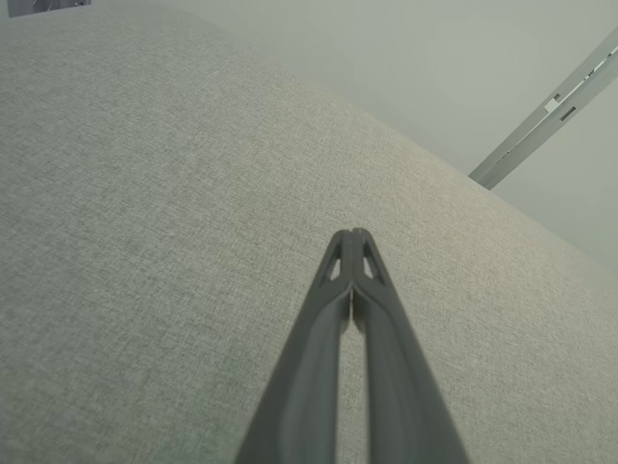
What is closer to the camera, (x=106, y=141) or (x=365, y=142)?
(x=106, y=141)

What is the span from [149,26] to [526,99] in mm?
689

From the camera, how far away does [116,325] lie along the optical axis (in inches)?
5.69

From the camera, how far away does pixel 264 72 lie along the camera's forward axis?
0.342m

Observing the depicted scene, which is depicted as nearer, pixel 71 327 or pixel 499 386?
pixel 71 327

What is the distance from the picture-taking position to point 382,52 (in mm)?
623

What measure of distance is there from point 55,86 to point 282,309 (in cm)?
20.8

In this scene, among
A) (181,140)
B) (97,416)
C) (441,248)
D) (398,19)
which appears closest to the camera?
(97,416)

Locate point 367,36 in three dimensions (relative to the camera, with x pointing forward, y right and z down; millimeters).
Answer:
(612, 119, -399)

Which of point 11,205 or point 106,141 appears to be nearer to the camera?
point 11,205

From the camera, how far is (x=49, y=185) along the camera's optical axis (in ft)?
0.550

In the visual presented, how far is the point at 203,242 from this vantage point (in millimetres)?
182

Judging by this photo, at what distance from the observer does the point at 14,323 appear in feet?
0.431

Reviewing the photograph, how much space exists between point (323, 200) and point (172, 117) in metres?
0.124

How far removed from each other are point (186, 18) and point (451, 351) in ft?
1.443

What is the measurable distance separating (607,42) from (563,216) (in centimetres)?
41.8

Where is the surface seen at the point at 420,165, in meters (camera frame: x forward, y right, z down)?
(0.358, 0.132, -0.078)

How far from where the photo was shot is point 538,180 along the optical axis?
2.319 ft

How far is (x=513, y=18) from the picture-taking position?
525 mm

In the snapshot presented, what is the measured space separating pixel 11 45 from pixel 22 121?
9.4 cm

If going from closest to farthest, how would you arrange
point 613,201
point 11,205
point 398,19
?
1. point 11,205
2. point 398,19
3. point 613,201

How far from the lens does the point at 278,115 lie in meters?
0.290

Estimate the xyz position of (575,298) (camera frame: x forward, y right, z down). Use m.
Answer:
(0.320, 0.300, 0.075)
